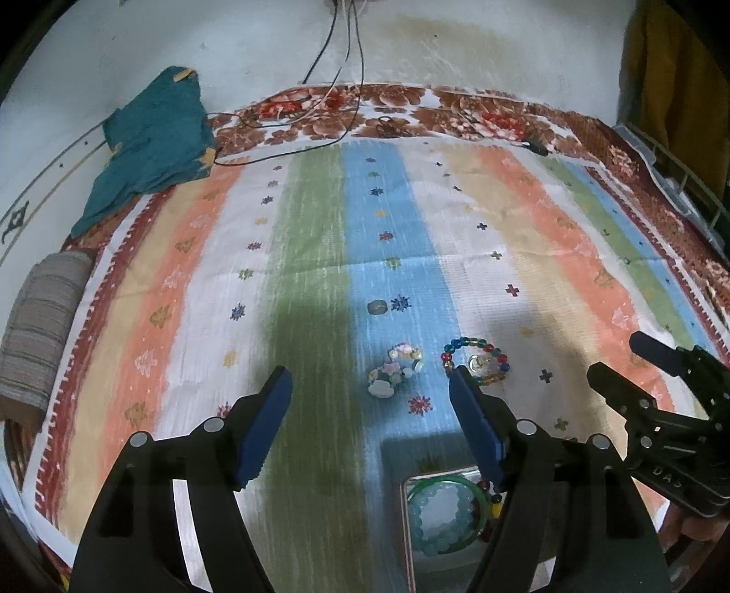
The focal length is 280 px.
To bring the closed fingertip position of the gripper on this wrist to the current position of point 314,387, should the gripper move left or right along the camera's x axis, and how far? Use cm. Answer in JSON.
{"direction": "left", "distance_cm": 5.2}

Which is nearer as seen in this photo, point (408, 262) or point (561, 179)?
point (408, 262)

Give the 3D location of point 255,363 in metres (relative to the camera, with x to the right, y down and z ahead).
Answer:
(-0.116, 0.063, 0.263)

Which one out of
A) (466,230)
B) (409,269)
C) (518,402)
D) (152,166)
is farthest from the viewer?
(152,166)

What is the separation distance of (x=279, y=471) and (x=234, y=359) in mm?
125

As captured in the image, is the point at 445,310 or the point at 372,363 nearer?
the point at 372,363

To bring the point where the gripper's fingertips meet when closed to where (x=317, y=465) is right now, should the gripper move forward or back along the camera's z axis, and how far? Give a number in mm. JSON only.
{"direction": "forward", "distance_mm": 75}

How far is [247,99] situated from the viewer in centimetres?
69.5

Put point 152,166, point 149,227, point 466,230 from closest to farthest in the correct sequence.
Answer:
1. point 466,230
2. point 149,227
3. point 152,166

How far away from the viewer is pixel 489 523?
16.3 cm

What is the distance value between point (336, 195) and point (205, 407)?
1.203 ft

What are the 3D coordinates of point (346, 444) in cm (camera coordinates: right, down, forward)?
(-2.0, 12.3, 21.8)

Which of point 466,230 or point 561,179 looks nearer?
point 466,230

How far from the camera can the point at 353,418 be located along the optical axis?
233 mm

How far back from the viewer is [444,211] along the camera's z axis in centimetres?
41.1

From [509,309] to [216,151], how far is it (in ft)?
2.55

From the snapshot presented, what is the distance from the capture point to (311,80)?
689 mm

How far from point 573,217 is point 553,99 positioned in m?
0.75

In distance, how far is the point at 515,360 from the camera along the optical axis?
0.867 feet

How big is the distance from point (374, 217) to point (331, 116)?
1.608 feet

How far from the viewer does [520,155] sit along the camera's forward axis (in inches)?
22.58

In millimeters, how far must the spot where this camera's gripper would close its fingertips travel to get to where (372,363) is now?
141

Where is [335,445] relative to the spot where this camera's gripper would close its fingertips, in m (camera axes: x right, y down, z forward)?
(-0.030, 0.090, 0.086)

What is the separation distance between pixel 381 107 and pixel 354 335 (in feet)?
2.37

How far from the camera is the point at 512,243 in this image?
1.203 feet

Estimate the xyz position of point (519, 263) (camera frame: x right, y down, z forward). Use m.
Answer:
(0.206, -0.051, 0.344)

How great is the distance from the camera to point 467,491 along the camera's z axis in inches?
7.25
